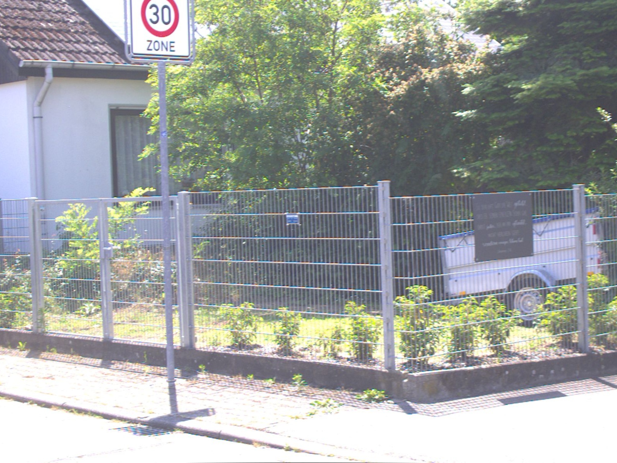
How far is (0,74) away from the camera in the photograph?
2010 centimetres

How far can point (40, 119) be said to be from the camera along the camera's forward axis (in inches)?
760

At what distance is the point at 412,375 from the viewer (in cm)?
1011

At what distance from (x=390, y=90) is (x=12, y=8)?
645 centimetres

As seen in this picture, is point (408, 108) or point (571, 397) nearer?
point (571, 397)

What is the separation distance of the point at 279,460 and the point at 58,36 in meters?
12.9

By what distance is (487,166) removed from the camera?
58.1 feet

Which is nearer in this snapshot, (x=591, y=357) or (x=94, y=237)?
(x=591, y=357)

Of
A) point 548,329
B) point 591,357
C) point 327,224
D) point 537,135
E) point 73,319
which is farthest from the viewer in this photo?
point 327,224

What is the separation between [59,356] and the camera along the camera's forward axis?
525 inches

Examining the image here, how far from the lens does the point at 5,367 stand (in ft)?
42.2

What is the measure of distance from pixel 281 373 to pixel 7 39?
33.3ft

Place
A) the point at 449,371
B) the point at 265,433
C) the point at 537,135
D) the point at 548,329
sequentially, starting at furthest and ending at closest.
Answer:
the point at 537,135
the point at 548,329
the point at 449,371
the point at 265,433

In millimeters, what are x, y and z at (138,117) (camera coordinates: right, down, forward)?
(-2663, -1772, 20676)

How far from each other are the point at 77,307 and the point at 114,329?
7.45 feet

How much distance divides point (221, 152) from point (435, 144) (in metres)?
3.12

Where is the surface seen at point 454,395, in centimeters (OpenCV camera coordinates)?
(109, 122, 991)

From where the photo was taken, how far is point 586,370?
10.9m

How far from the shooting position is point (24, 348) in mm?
14130

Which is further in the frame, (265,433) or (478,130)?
(478,130)

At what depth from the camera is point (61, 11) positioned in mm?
20670

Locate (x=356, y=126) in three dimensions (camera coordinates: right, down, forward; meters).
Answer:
(0.66, -1.41, 17.88)

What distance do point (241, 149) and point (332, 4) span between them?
231 cm
